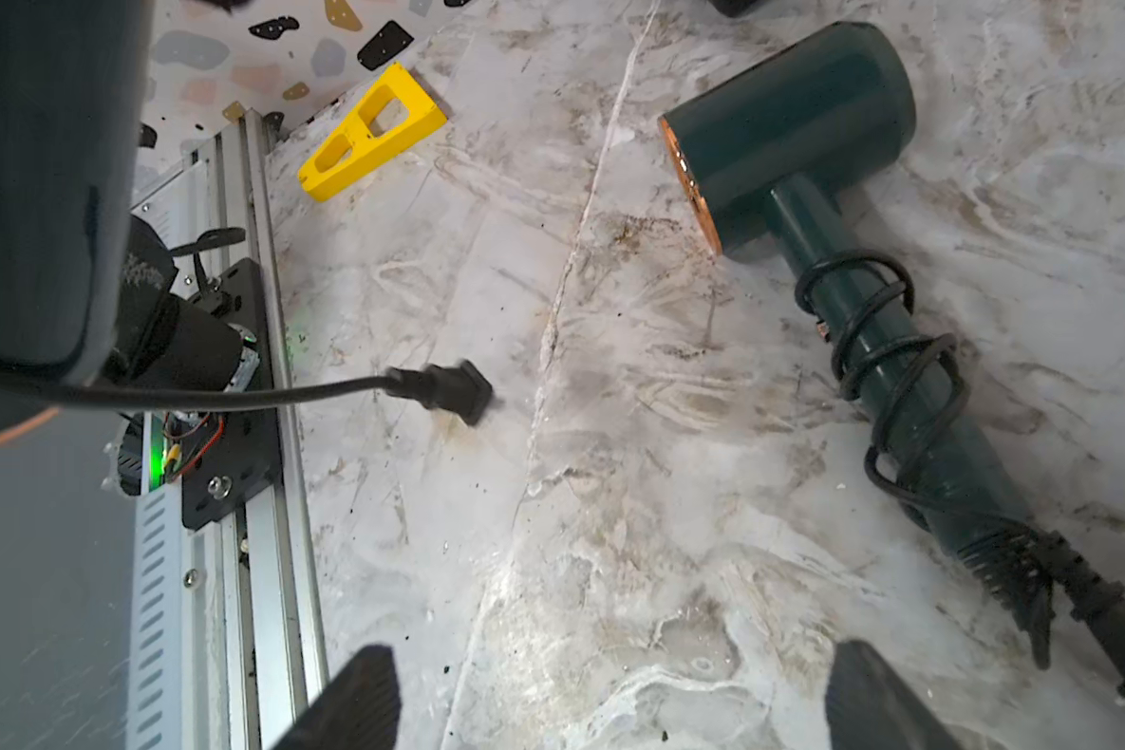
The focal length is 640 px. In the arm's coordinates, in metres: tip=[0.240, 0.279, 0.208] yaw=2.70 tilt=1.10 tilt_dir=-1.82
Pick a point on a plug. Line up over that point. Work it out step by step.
Plug: at (453, 390)
Spot straight below the gripper: (791, 742)
Error right in the image ≈ -0.162 m
Error up in the image ≈ 0.159 m
Image right, in the arm's axes = (cos(yaw), sin(yaw)) = (cos(2.70), sin(2.70)) = (-0.904, 0.427)
Image up, in the arm's axes = (-sin(yaw), cos(yaw)) = (-0.427, -0.904)
Move = error right × image right + error up × image up = -0.162 × (-0.904, 0.427) + 0.159 × (-0.427, -0.904) = (0.079, -0.213) m
New position = tip + move = (0.240, 0.279) + (0.079, -0.213) = (0.319, 0.066) m
Length of the move = √(0.079² + (-0.213)²) = 0.227 m
Lined up before moving (within 0.02 m)? 0.227 ≥ 0.02, so no
